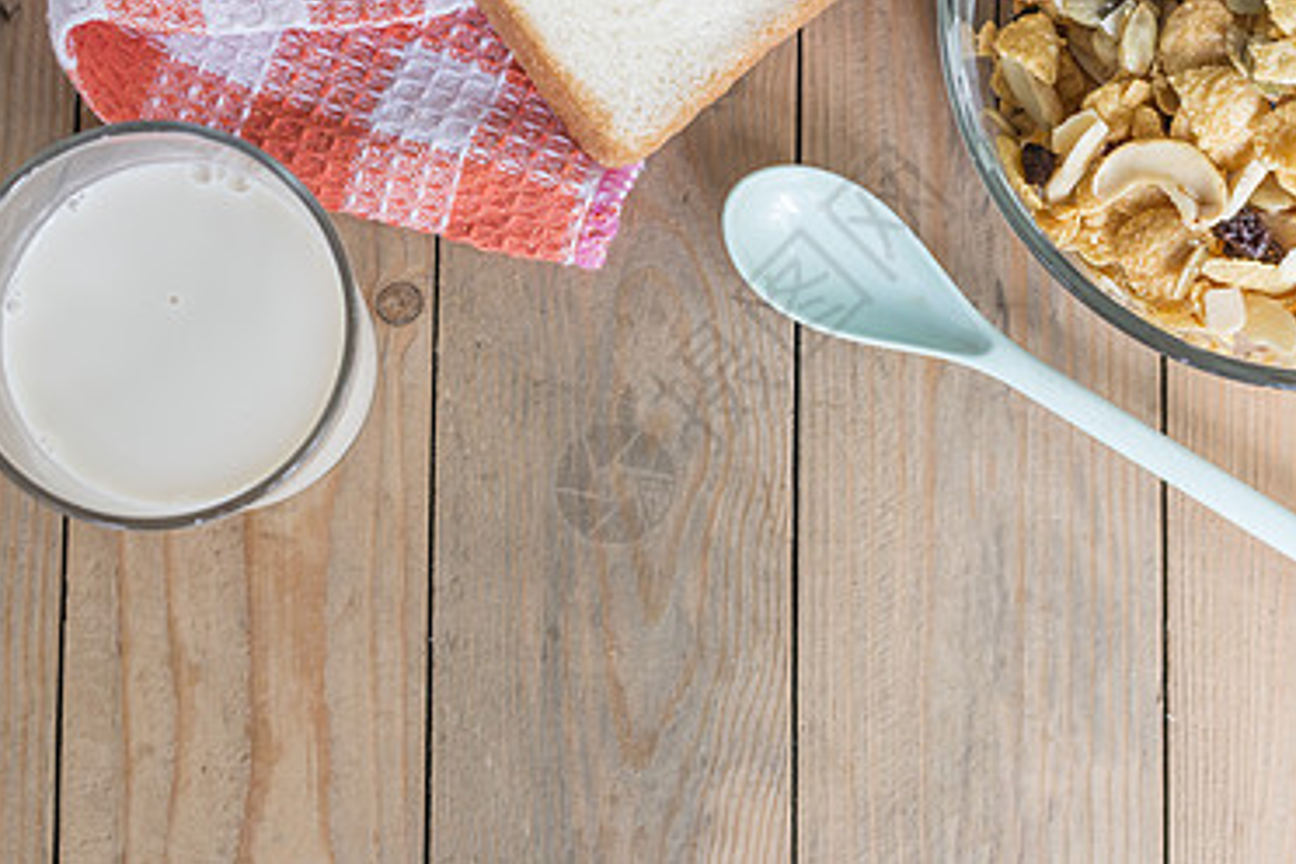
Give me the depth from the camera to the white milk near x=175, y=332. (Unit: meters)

0.460 meters.

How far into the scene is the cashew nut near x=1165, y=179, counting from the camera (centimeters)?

44.5 centimeters.

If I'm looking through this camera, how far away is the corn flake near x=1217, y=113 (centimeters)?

43.8 centimeters.

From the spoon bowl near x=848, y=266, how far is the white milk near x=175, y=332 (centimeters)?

12.8 centimeters.

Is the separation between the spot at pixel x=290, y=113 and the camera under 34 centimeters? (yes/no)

No.

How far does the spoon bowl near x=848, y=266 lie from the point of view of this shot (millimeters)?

495 millimeters.

